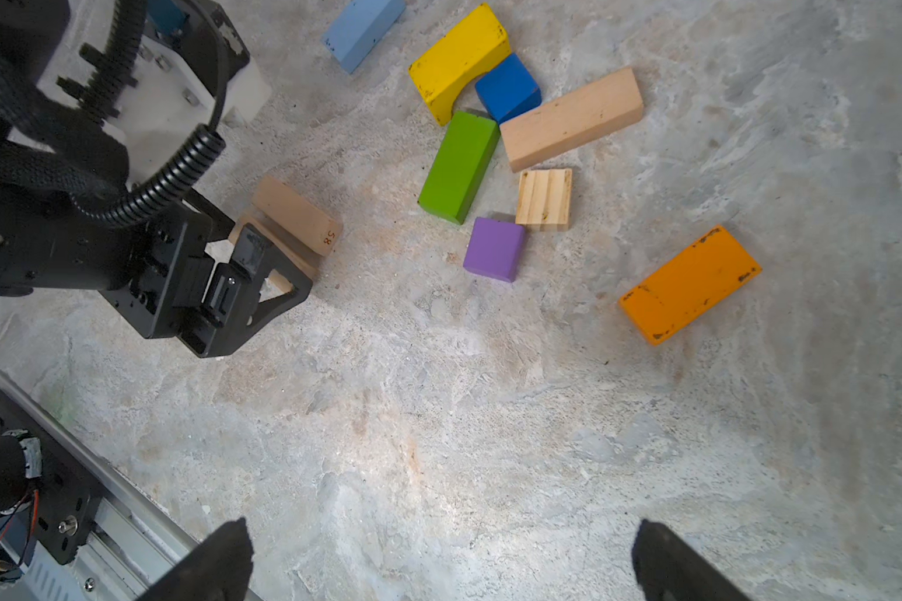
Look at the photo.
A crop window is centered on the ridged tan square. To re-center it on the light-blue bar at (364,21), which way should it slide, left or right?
Left.
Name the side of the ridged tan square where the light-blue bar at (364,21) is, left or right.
Left.
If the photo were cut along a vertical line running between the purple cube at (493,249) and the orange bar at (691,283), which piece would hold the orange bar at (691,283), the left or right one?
Right.
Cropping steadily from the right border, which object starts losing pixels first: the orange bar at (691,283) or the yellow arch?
The orange bar.
